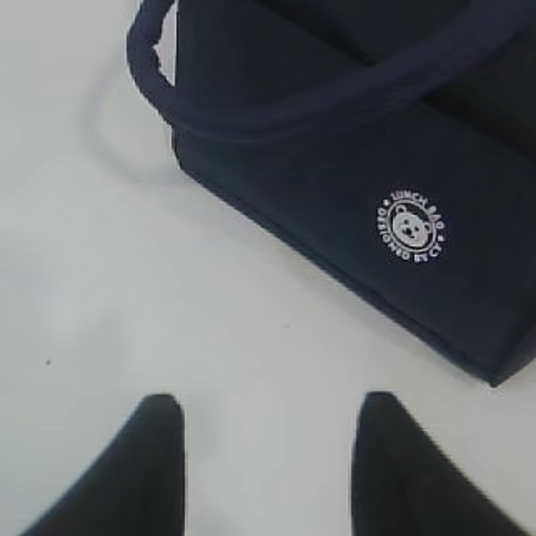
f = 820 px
To push the white logo off the farther of the photo's left and right edges, which side of it do I poke, right or left?
Right.
If the white logo were moved to the opposite side of the gripper, would it then be to the right of the gripper from the camera's view?
No.
